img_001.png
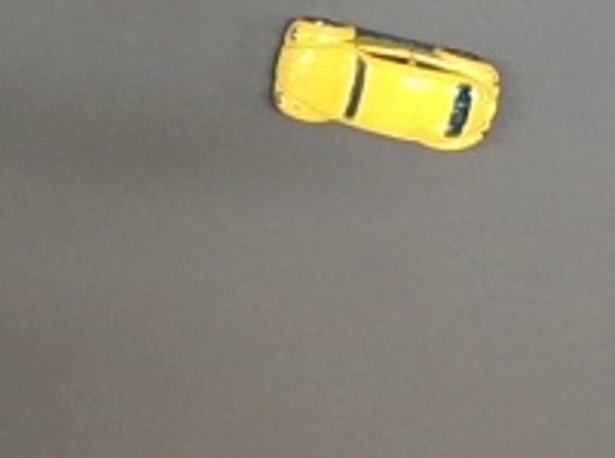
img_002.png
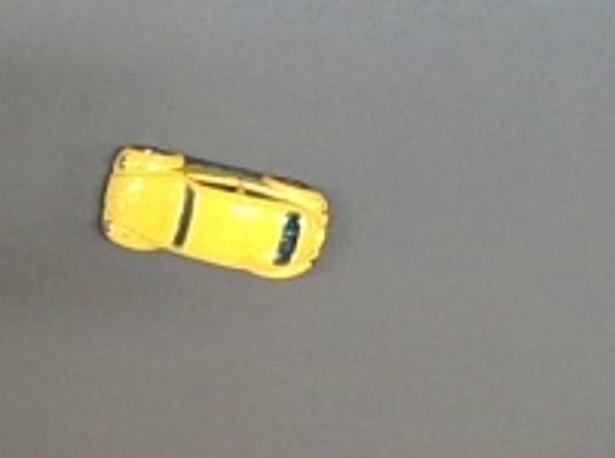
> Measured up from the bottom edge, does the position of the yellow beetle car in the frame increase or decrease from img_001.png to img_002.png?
decrease
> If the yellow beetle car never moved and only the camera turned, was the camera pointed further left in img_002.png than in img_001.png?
no
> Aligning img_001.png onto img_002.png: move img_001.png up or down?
down
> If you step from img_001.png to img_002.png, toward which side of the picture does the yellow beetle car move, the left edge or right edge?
left edge
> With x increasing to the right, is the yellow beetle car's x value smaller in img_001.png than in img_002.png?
no
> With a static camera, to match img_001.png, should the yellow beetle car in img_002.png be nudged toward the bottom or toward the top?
toward the top
